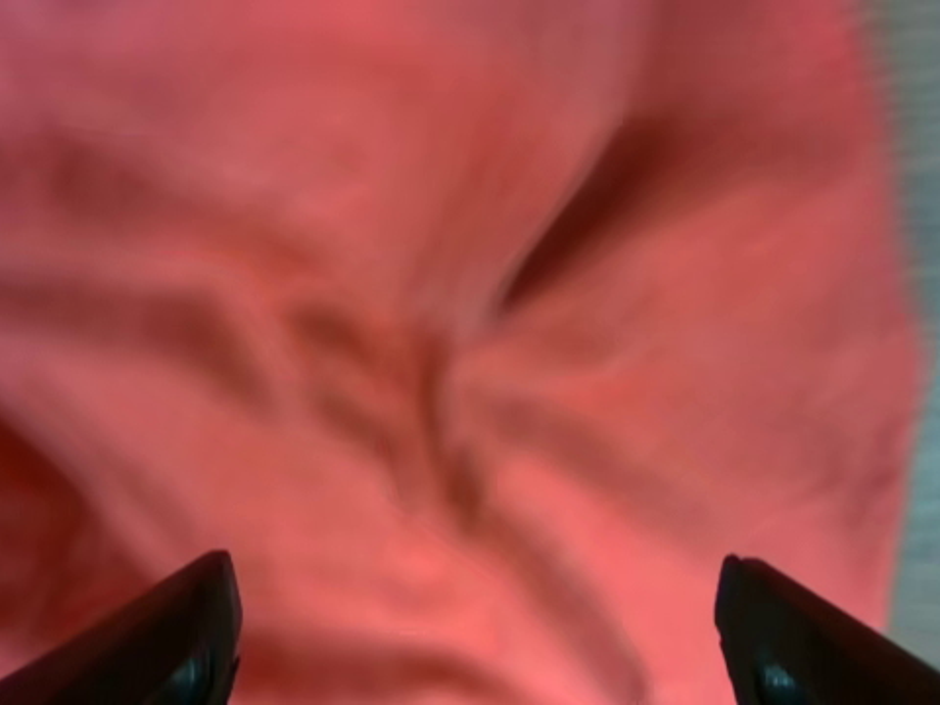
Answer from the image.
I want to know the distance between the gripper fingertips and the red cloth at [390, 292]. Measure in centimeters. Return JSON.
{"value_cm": 6.6}

